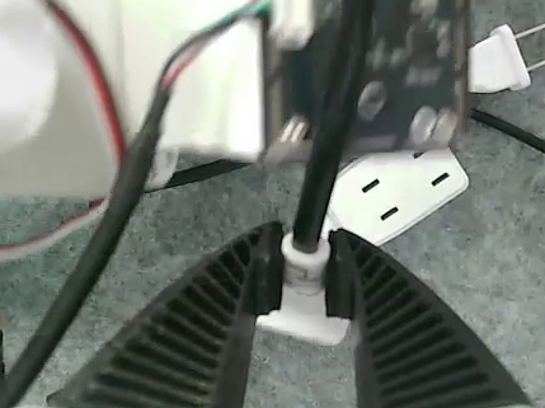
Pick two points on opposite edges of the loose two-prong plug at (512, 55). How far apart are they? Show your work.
Actual span ≈ 2.2 cm
Edges: (511, 29), (515, 90)
Span in pixels = √((515 − 511)² + (90 − 29)²) = 61 px
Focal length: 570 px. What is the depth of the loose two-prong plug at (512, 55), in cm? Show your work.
Depth = focal length × actual span / span in pixels = 570 × 2.2 / 61 = 20.6 cm
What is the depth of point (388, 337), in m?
0.10
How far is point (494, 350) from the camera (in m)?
0.23
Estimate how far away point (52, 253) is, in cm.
22.5
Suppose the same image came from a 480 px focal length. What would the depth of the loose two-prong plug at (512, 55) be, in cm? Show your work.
Depth = focal length × actual span / span in pixels = 480 × 2.2 / 61 = 17.3 cm
